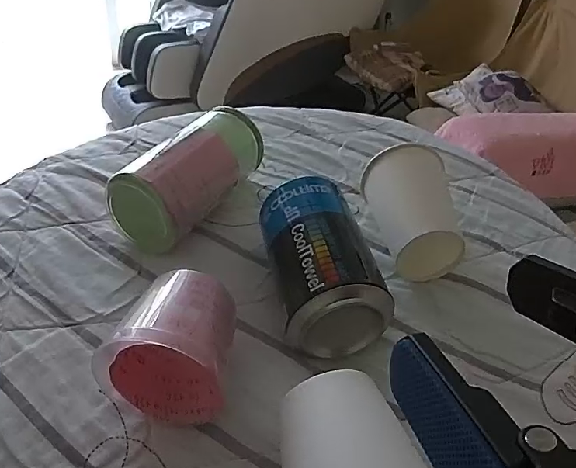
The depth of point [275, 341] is 0.29 m.
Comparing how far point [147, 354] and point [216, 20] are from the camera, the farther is point [216, 20].
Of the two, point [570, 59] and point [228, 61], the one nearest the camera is point [570, 59].
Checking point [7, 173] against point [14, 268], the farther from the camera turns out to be point [7, 173].
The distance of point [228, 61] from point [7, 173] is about 1.00 m.
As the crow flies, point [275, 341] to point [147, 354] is 0.10 m.
